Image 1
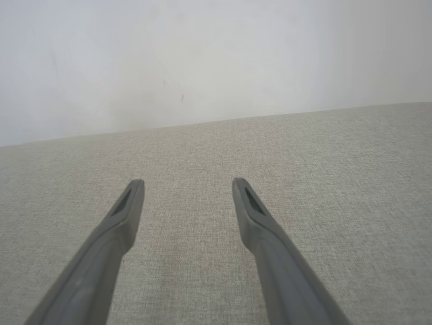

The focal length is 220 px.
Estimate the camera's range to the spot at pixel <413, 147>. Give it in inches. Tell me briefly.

It's roughly 9.6 inches from the lens.

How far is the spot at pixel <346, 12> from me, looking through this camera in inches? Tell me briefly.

Approximately 17.3 inches.

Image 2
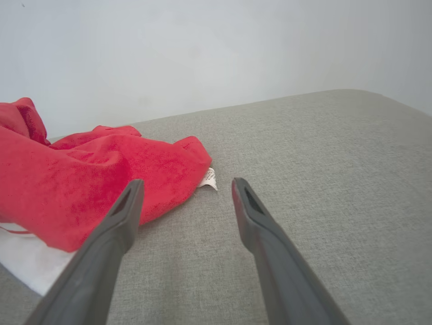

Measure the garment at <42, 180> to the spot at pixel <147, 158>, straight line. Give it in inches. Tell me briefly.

~3.5 inches

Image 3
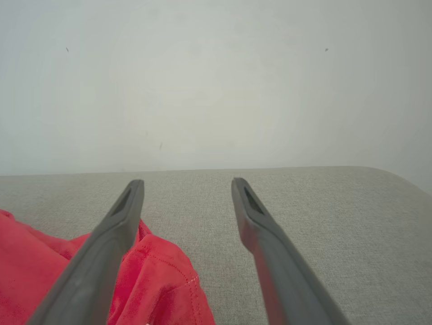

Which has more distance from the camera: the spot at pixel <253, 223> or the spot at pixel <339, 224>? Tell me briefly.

The spot at pixel <339, 224> sits farther back.

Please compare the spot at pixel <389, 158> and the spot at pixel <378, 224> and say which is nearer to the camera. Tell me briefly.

The spot at pixel <378, 224> is closer to the camera.

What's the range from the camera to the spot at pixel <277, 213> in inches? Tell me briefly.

Depth: 11.8 inches.

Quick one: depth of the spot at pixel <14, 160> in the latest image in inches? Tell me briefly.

Approximately 24.3 inches.

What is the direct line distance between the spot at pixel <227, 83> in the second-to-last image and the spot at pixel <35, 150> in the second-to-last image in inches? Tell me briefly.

Estimated: 19.6 inches.

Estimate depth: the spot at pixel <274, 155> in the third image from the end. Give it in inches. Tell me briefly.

9.8 inches.

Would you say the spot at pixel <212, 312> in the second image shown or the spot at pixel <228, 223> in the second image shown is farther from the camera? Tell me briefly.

The spot at pixel <228, 223> in the second image shown is the farther one.

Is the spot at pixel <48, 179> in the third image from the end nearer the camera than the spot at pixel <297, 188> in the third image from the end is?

nope

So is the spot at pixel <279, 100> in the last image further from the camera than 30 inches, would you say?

nope

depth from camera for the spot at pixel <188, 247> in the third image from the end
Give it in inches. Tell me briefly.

Roughly 6.2 inches from the viewpoint.

